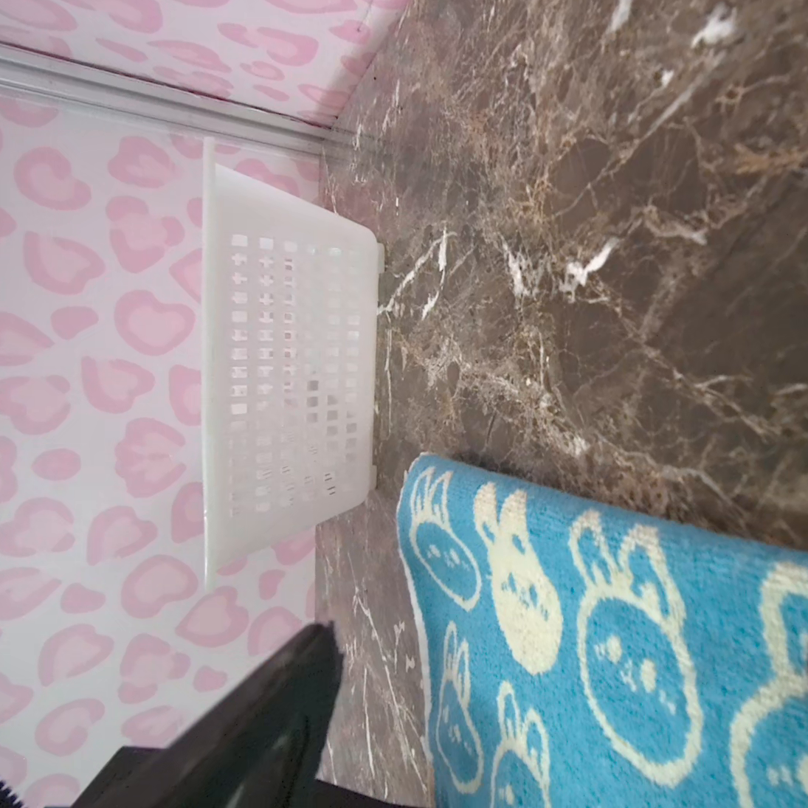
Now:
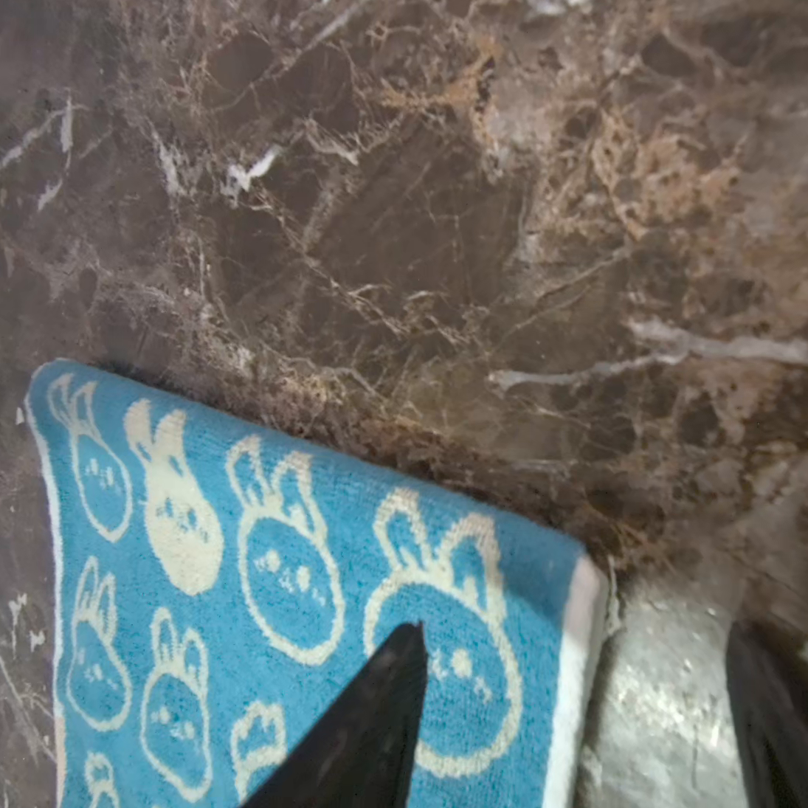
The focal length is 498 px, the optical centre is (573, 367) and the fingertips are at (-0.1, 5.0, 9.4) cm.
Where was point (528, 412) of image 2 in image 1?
out of view
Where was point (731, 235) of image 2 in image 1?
out of view
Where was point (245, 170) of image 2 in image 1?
[582, 266]
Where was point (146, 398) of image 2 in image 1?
[492, 481]
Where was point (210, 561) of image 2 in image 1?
[550, 641]
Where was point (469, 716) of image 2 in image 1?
out of view
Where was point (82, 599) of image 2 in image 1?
[447, 660]
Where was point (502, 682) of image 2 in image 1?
out of view
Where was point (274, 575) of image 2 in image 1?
[615, 666]
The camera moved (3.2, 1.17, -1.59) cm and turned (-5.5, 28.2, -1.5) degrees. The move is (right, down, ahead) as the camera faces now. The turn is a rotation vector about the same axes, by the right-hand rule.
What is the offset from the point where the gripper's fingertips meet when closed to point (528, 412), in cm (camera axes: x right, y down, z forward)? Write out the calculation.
Match in image 1: out of view, so can't triangulate
Depth by eye ≈ 11.7 cm
Right of the camera = (x - centre x) · depth / focal length = (528 - 573) · 11.7 / 498 = -1.1 cm
Down from the camera = (y - centre y) · depth / focal length = (412 - 367) · 11.7 / 498 = 1.1 cm
Offset = (right, down, depth) - fingertips = (-1.1, 1.1, 11.7) - (-0.1, 5.0, 9.4) = (-1.0, -3.9, 2.3) cm
If I closed now, would that point be between the fingertips? no
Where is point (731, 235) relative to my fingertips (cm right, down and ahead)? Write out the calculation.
Match in image 1: out of view, so can't triangulate
Depth by eye ≈ 9.5 cm
Right of the camera = (x - centre x) · depth / focal length = (731 - 573) · 9.5 / 498 = 3.0 cm
Down from the camera = (y - centre y) · depth / focal length = (235 - 367) · 9.5 / 498 = -2.5 cm
Offset = (right, down, depth) - fingertips = (3.0, -2.5, 9.5) - (-0.1, 5.0, 9.4) = (3.1, -7.5, 0.1) cm
If I closed now, would that point be between the fingertips? no
